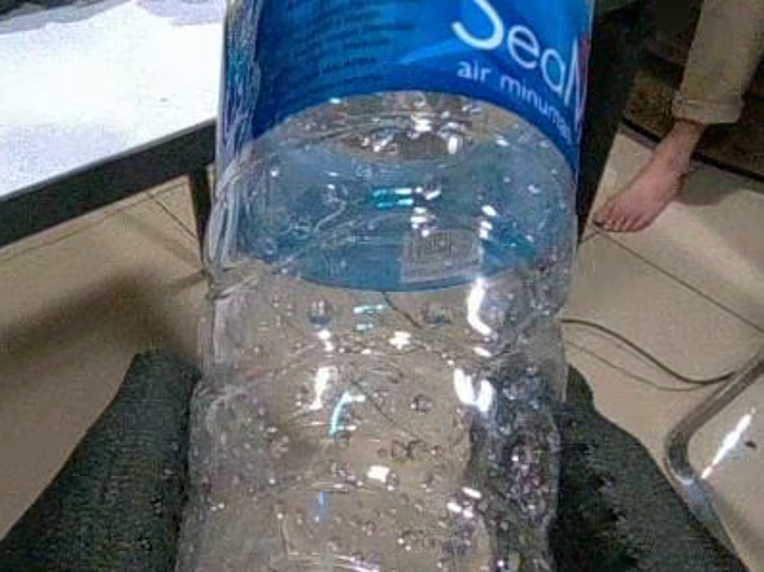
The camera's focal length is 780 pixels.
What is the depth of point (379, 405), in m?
0.07
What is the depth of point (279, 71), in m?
0.09
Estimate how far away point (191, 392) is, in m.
0.09
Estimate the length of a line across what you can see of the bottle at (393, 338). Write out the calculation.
True size ≈ 3.8 cm
Edges: (204, 327), (562, 349)
Size in pixels = √((562 - 204)² + (349 - 327)²) = 359 px
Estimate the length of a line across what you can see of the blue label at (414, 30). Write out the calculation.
True size ≈ 4.3 cm
Edges: (231, 26), (588, 34)
Size in pixels = √((588 - 231)² + (34 - 26)²) = 357 px
